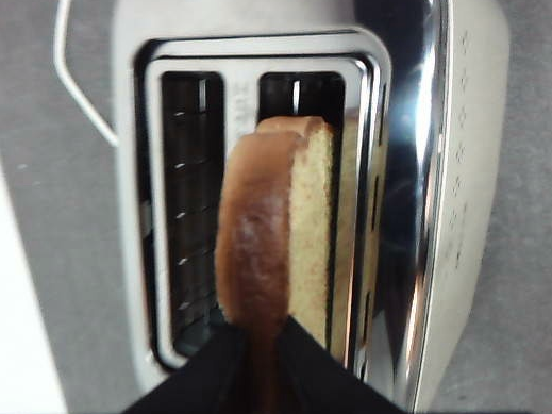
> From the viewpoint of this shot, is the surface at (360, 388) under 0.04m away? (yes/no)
no
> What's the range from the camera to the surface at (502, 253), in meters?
Maybe 0.332m.
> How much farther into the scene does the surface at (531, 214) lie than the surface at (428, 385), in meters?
0.095m behind.
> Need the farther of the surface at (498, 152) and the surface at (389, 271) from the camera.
I'd go with the surface at (498, 152).
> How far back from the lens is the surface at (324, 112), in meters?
Around 0.184m.
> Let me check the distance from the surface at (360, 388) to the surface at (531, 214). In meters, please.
approx 0.276m
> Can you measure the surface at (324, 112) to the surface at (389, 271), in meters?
~0.064m
